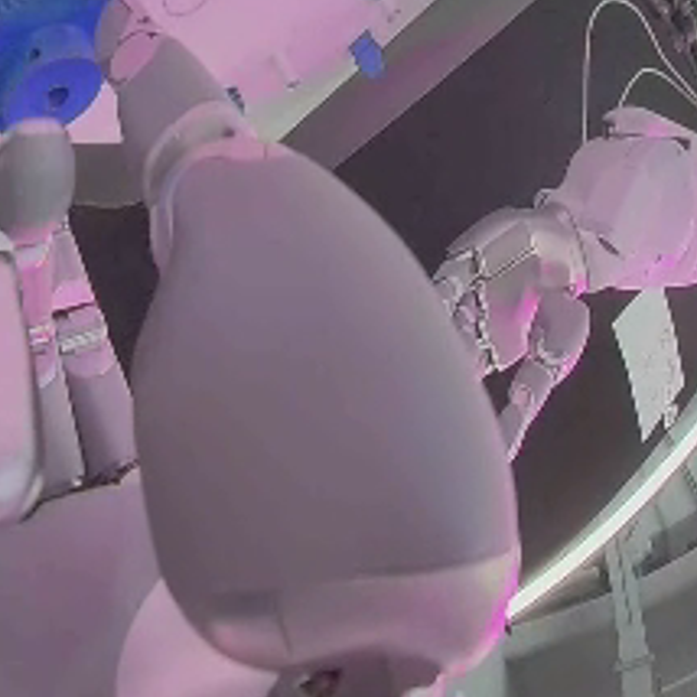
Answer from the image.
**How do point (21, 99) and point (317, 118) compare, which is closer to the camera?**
point (21, 99)

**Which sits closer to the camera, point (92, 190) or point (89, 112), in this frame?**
point (89, 112)

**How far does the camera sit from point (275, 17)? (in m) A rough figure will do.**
0.19

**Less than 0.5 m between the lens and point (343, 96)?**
yes

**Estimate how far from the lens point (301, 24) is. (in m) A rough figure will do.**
0.22

